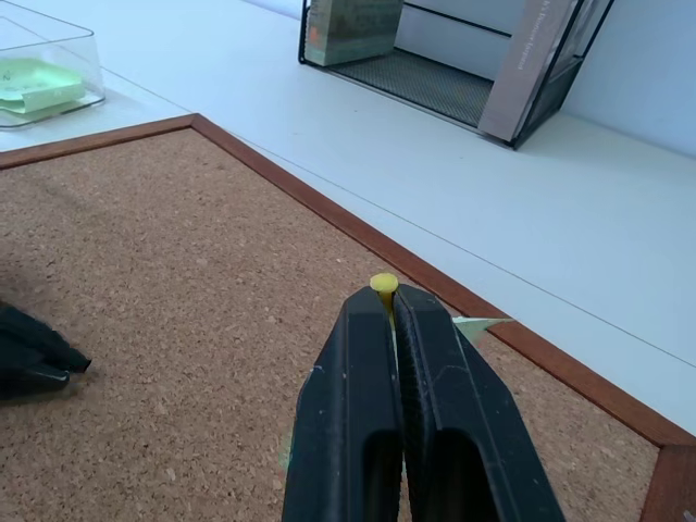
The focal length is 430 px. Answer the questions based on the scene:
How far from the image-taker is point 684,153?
1.689 ft

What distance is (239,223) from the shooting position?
251 millimetres

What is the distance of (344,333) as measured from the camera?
73 millimetres

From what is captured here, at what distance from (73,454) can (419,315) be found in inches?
5.27

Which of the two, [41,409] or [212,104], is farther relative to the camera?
[212,104]

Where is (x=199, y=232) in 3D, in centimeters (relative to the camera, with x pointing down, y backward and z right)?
(-1.7, -24.0, -8.0)

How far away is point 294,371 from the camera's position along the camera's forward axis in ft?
0.59

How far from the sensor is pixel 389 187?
338 millimetres

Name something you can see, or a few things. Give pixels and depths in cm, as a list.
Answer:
- yellow pushpin (383, 285): 9.4 cm

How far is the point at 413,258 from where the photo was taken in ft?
0.82

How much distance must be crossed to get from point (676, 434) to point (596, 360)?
53mm

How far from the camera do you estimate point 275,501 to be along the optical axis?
140 millimetres

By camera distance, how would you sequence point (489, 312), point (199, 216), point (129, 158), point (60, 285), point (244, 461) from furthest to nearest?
point (129, 158) > point (199, 216) > point (489, 312) > point (60, 285) > point (244, 461)

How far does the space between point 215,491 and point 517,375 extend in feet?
0.45

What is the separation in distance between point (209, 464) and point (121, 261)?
4.59 inches

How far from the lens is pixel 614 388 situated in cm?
19.8

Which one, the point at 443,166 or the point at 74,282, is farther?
the point at 443,166

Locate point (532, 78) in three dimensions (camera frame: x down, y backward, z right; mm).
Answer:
(-169, -393, 175)
